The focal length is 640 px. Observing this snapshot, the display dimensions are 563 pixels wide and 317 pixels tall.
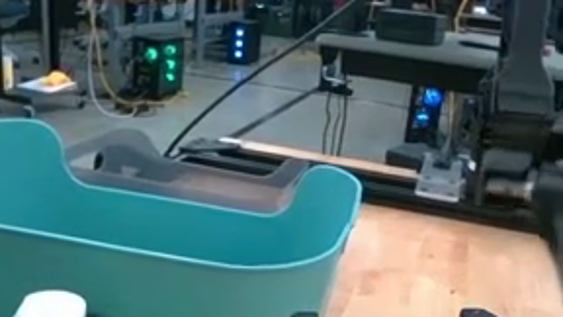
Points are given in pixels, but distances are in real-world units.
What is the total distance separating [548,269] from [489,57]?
1.828ft

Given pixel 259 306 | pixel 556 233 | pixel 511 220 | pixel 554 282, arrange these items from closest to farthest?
1. pixel 259 306
2. pixel 556 233
3. pixel 554 282
4. pixel 511 220

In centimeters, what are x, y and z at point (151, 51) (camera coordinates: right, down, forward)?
(-92.7, -75.6, 474.9)

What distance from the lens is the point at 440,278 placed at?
0.554 meters

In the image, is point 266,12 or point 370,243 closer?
point 370,243

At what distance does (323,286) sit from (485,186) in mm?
203

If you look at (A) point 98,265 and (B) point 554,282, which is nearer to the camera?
(A) point 98,265

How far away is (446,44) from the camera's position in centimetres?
117.5

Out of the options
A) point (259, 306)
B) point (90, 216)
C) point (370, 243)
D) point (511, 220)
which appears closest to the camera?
point (259, 306)

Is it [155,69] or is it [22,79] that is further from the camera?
[155,69]

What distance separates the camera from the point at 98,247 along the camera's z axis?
28.1 cm

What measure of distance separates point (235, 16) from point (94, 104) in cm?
139.5

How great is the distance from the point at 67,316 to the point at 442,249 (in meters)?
0.440

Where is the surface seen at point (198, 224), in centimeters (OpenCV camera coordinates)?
(-5.9, 4.8, 46.2)

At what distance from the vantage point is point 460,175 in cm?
80.5

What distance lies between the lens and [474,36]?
128.1cm

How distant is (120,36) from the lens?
466.7cm

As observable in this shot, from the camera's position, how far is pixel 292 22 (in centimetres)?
513.6

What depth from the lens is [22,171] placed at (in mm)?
473

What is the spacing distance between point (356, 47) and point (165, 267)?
89.6cm

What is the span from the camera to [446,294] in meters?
0.525

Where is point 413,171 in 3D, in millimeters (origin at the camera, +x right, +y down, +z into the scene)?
(178, 18, 842)
